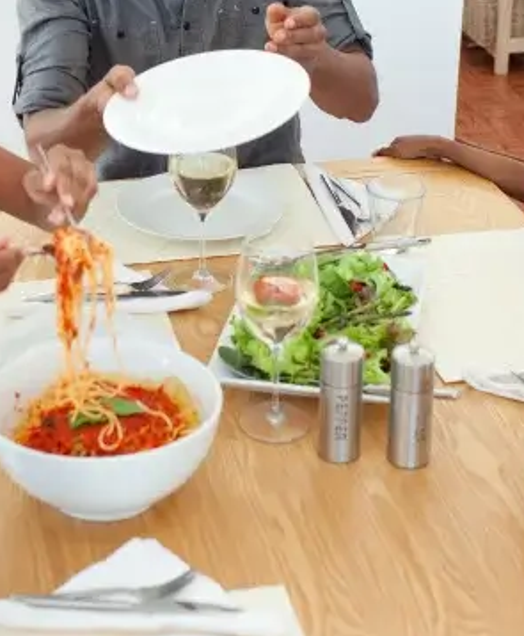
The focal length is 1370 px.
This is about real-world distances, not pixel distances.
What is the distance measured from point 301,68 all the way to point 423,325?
42 centimetres

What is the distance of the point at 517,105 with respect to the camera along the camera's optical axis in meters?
4.76

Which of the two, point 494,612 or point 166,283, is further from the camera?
point 166,283

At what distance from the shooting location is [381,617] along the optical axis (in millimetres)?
1177

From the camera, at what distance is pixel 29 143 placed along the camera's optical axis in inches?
83.2

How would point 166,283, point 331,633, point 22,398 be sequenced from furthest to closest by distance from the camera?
point 166,283, point 22,398, point 331,633

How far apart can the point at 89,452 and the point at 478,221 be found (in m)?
0.81

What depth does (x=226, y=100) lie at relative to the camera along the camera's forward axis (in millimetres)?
1818

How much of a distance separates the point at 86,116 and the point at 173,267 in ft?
1.00

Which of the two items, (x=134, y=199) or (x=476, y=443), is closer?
(x=476, y=443)

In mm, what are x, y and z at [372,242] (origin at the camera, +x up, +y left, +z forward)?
(100, -145, 1821)

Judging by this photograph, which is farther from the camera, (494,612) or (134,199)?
(134,199)

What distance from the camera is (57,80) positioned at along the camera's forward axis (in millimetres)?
2155

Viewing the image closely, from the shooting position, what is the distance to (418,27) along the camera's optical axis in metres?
3.41

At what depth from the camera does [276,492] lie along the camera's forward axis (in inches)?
52.7

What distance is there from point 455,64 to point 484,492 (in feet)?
7.50

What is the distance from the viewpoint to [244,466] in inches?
54.3

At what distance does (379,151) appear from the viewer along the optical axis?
218 cm

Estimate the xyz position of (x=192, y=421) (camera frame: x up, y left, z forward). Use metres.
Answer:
(-0.10, 0.07, 1.35)

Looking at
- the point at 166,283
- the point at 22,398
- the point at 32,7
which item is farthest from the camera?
the point at 32,7

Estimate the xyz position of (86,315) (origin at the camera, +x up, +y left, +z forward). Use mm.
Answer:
(3, 200, 1554)

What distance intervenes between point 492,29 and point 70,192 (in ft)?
11.8
